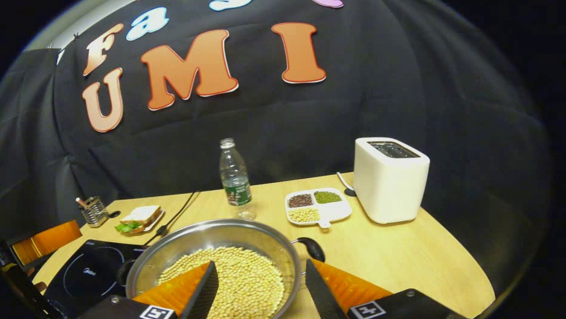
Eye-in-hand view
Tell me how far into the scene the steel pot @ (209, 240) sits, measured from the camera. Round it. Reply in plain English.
Measured from the camera, the steel pot @ (209, 240) is 32 centimetres away.

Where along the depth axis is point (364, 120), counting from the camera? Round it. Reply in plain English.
The distance from the camera to point (364, 120) comes out to 69 centimetres.

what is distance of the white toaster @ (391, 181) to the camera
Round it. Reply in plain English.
From where the picture was taken, the white toaster @ (391, 181) is about 31 centimetres away.

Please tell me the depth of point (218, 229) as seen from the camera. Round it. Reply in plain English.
As far as I can tell, point (218, 229) is 32 centimetres from the camera.

